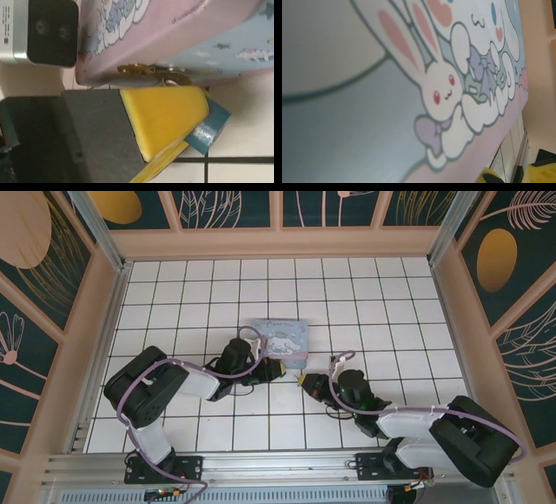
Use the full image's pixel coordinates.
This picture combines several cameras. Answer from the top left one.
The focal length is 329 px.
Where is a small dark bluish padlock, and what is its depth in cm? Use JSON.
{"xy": [208, 128], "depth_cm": 15.7}
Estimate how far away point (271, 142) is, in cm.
16.3
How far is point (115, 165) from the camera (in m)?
0.15
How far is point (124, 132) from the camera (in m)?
0.15
